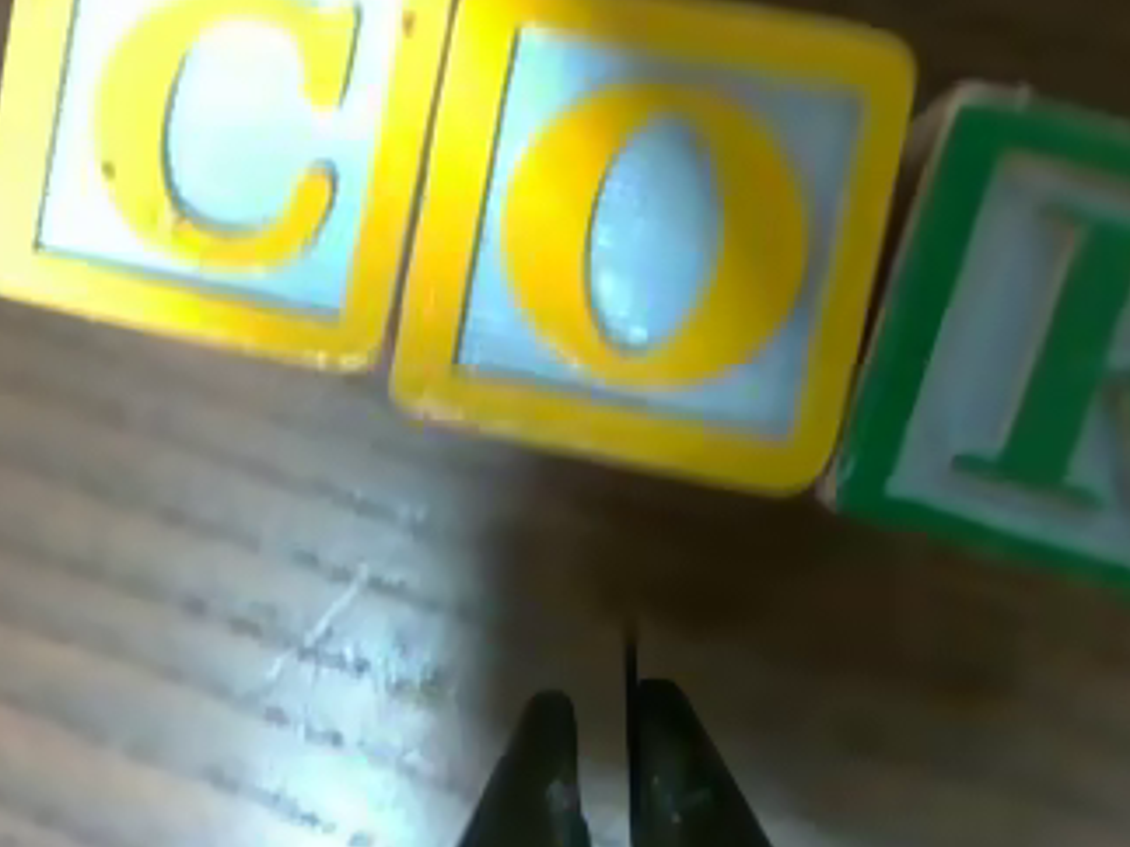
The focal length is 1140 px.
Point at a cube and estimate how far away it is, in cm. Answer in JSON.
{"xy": [666, 155], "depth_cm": 7.2}
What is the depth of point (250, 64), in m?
0.074
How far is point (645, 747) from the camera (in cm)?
8.5
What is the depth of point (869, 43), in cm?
7.0
